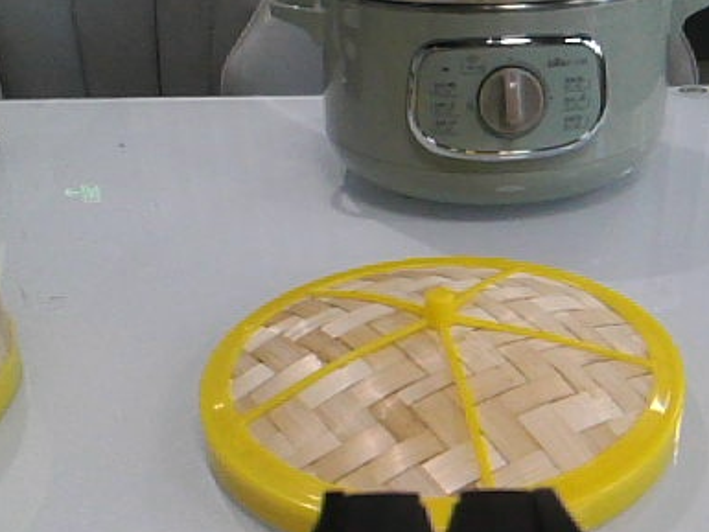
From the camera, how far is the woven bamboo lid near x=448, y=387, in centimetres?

37.4 centimetres

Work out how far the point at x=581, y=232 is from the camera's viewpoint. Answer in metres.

0.579 metres

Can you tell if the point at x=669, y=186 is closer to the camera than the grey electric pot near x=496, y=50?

no

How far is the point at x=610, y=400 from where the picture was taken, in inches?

14.7 inches

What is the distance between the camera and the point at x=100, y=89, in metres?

1.596 metres

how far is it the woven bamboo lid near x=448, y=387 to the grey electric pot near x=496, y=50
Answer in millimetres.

246 millimetres

